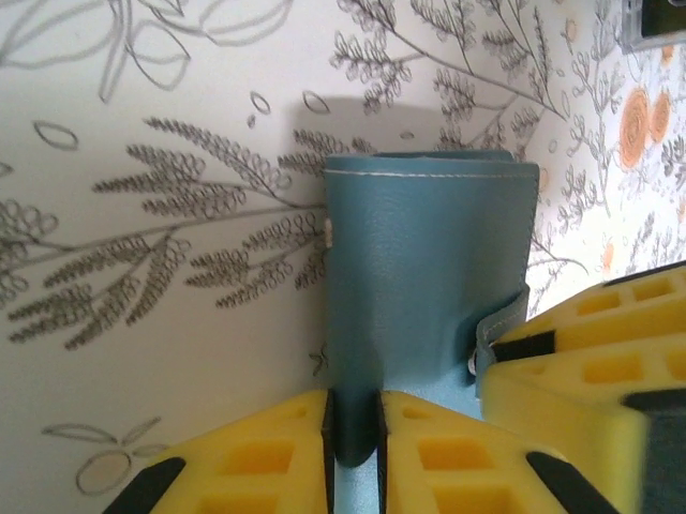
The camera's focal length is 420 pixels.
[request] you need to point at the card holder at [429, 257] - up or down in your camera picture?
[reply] up
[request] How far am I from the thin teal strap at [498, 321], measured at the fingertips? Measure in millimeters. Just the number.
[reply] 47
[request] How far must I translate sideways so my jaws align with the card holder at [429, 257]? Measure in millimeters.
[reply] 16 to the right
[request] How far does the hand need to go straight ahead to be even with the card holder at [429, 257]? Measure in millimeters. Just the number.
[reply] 12
